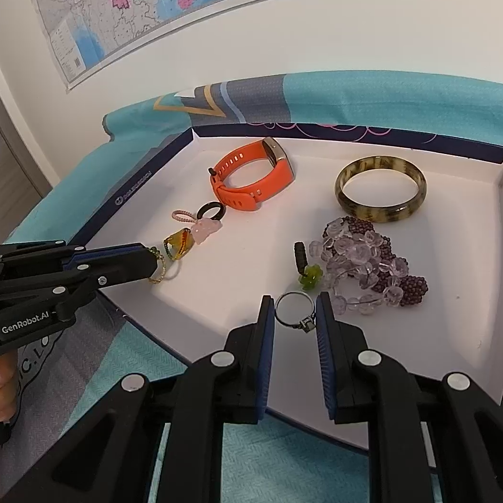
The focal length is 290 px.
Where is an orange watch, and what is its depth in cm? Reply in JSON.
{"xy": [244, 198], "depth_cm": 19.5}
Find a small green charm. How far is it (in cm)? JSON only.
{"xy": [313, 273], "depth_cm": 14.4}
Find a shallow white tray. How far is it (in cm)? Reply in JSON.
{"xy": [458, 241], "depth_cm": 14.8}
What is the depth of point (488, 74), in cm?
19.7
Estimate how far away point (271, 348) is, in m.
0.095
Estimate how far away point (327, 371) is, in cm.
7.8
